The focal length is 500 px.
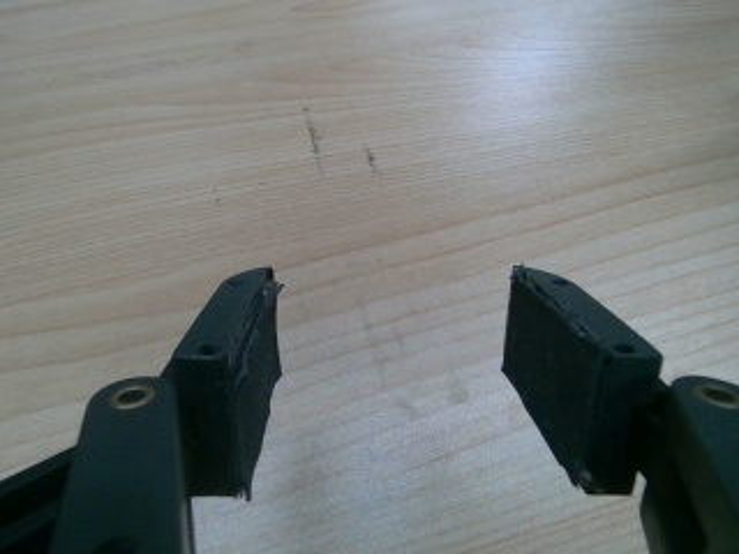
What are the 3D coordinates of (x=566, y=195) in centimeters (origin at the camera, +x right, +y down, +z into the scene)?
(7.6, -3.2, 19.8)

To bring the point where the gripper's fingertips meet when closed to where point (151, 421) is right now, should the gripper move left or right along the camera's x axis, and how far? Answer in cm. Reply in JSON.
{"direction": "left", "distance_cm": 3.1}

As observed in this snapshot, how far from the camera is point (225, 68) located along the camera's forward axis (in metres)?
0.235

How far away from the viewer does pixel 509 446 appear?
147 millimetres

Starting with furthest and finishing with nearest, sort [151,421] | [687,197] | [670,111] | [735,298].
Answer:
[670,111], [687,197], [735,298], [151,421]

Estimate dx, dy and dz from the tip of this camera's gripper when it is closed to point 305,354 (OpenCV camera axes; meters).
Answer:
(-0.024, 0.017, 0.046)

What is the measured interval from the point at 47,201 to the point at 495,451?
0.188 meters

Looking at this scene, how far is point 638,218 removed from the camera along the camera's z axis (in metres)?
0.192

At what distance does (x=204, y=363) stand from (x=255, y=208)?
0.129m

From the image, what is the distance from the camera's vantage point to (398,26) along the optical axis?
0.834 feet

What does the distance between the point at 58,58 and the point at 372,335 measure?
21.2 centimetres

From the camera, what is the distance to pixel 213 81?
230mm

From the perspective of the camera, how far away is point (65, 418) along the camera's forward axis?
14.7 cm

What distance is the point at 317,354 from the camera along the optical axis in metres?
0.160

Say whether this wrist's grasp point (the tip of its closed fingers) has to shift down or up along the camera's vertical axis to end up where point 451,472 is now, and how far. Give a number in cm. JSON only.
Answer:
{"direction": "down", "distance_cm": 4.7}

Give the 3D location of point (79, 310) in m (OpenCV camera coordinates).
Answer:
(-0.100, 0.012, 0.167)

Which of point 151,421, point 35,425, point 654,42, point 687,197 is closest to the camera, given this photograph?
point 151,421

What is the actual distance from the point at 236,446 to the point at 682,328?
0.505 feet

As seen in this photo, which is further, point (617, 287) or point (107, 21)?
point (107, 21)

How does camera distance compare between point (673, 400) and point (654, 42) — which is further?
point (654, 42)

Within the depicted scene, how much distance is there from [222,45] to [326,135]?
3.31 inches

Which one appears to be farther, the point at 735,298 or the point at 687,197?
the point at 687,197

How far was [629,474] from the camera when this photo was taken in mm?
79

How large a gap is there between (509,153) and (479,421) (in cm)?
11.3

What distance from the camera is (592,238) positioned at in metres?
0.187

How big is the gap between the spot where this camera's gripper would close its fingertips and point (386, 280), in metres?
0.062

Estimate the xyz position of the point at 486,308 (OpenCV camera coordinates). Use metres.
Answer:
(0.039, 0.010, 0.171)
